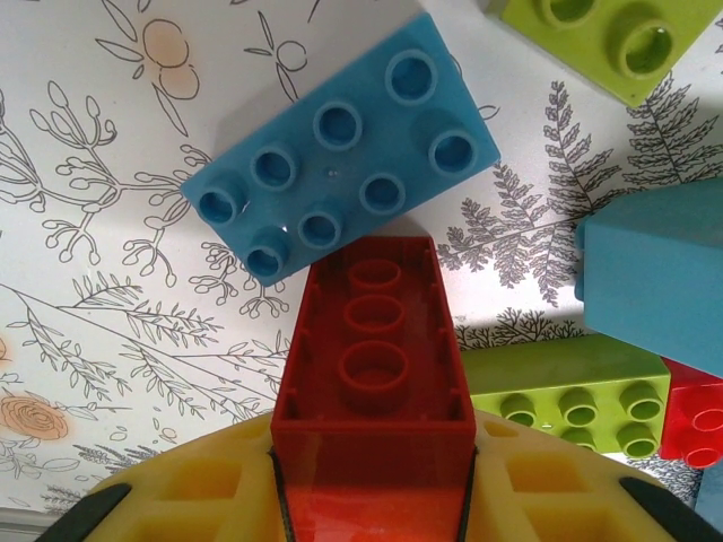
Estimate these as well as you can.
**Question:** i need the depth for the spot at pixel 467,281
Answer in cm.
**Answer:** 12.6 centimetres

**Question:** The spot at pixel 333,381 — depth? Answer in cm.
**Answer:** 7.8 centimetres

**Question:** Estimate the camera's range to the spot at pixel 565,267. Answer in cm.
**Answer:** 12.1 centimetres

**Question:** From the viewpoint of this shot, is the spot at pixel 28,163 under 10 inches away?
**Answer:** yes

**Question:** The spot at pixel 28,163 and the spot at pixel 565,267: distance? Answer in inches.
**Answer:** 5.9 inches

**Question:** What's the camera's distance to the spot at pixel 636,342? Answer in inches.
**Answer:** 4.2 inches

